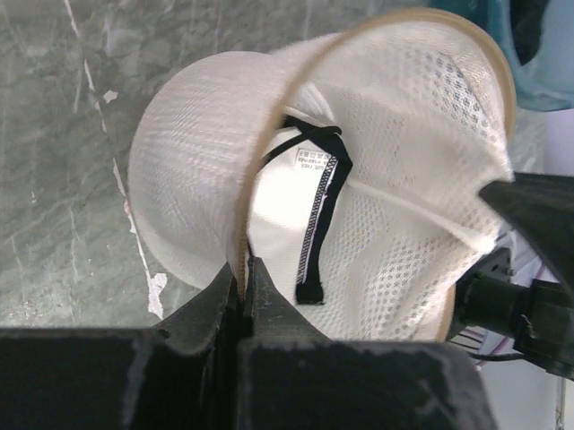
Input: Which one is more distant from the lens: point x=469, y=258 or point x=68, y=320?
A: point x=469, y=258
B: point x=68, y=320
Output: B
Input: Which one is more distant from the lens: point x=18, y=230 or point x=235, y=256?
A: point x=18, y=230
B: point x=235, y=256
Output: A
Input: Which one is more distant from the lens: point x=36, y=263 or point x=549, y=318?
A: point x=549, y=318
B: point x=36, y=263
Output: A
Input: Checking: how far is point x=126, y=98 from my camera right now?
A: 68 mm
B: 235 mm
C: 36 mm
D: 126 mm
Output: B
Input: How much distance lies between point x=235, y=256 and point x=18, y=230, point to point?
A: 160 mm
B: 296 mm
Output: A
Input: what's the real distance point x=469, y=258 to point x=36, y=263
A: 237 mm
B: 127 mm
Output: A
